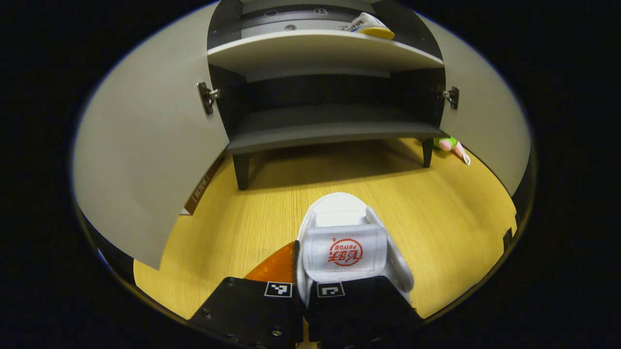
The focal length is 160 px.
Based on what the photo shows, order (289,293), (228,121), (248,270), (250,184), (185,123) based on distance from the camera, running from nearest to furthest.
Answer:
(289,293) → (185,123) → (248,270) → (228,121) → (250,184)

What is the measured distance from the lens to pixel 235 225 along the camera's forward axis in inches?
9.82

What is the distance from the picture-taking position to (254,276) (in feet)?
0.251

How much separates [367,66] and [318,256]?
53.5cm

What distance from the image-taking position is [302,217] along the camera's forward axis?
259 mm

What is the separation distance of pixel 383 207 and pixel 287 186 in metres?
0.195

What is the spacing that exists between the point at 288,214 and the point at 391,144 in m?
0.378

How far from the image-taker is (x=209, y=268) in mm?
176

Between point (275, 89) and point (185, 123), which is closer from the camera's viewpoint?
point (185, 123)

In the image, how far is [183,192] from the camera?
130mm

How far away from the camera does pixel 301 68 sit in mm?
353

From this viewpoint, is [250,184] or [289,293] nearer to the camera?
[289,293]

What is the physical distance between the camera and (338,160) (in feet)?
1.231

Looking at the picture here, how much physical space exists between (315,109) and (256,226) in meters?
0.331

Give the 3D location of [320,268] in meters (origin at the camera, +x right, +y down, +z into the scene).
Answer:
(0.008, 0.072, 0.091)

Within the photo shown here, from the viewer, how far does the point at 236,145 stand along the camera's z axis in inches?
9.34

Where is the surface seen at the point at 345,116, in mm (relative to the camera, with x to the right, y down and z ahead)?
(76, -148, 300)

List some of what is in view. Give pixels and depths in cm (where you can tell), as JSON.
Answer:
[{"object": "book", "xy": [200, 188], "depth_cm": 30.7}, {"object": "cabinet", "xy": [320, 133], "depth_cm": 23.8}, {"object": "green toy", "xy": [449, 144]}, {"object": "wooden floor", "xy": [451, 208]}]
